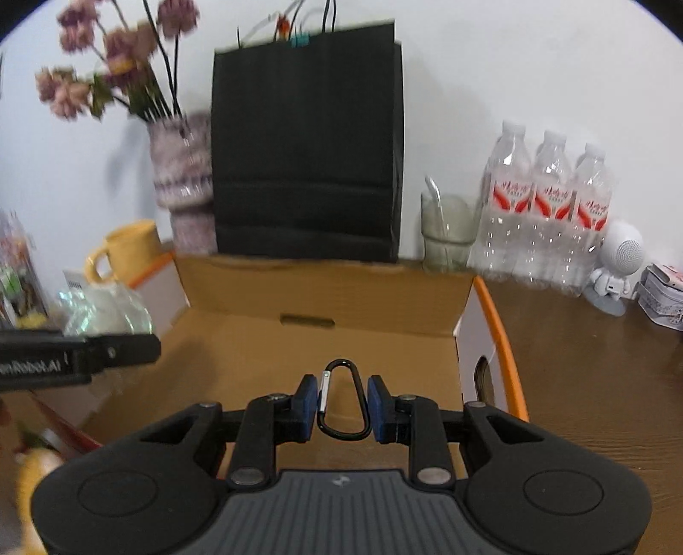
Input: Using depth, how far is point (215, 261) from point (320, 82)?
1: 24 cm
2: 13 cm
3: 7 cm
Output: 1
Input: Camera-to-point (249, 459) range?
1: 6 cm
2: 4 cm
Output: 1
Input: What is the Euclidean distance between point (249, 459) and point (489, 452)?
1: 5 cm
2: 11 cm
Output: 1
Input: i need the depth for point (489, 452)
1: 24 cm
2: 10 cm
3: 6 cm
4: 15 cm
Output: 3
Input: Is it point (304, 449) or point (334, 309) that's closer to the camera?
1: point (304, 449)
2: point (334, 309)
Output: 1
Input: Depth estimate for point (450, 100), please.
1: 35 cm
2: 73 cm
Output: 1
